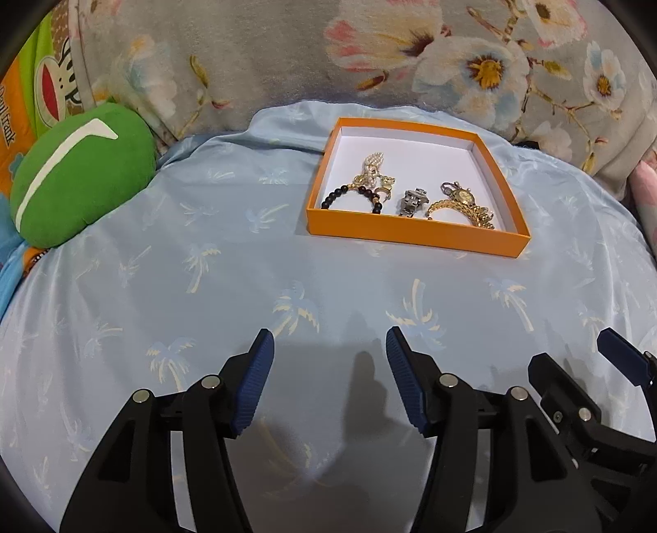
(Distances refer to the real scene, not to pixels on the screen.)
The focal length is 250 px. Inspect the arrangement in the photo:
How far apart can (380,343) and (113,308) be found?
0.222 meters

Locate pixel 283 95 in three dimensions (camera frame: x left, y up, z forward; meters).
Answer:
(0.075, 0.285, 0.348)

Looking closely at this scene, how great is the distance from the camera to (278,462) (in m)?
0.096

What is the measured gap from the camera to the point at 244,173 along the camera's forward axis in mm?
313

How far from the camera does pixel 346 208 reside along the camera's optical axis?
0.242m

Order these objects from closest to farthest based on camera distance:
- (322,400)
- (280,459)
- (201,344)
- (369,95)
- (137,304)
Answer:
1. (280,459)
2. (322,400)
3. (201,344)
4. (137,304)
5. (369,95)

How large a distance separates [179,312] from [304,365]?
0.340 ft

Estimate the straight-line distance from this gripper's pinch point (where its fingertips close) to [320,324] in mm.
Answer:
28

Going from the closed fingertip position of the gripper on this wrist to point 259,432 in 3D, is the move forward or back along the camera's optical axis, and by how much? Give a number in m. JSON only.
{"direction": "back", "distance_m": 0.023}

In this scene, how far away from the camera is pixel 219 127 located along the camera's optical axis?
1.258 ft

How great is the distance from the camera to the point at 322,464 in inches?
3.76

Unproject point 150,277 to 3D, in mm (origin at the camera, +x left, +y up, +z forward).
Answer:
(160, -11, 187)

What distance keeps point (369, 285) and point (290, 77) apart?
359mm

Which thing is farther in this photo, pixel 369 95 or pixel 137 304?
pixel 369 95

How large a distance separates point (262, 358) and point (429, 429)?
0.222 feet

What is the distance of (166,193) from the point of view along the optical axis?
275mm

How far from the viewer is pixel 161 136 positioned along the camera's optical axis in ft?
1.254

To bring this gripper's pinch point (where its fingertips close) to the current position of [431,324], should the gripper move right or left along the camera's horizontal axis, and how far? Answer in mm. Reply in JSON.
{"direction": "right", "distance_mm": 68}

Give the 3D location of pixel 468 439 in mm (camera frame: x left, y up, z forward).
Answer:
(-37, -45, 47)

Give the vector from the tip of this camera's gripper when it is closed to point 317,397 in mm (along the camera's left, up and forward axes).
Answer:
(6, -36, -7)

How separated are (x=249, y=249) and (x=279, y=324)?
0.083 m

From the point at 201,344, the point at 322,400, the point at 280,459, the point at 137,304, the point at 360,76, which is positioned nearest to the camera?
the point at 280,459

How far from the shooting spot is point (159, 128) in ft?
1.203

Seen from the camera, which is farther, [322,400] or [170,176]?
[170,176]

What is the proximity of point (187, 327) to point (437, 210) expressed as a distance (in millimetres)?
245

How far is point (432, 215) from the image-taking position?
232 mm

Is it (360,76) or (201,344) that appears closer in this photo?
(201,344)
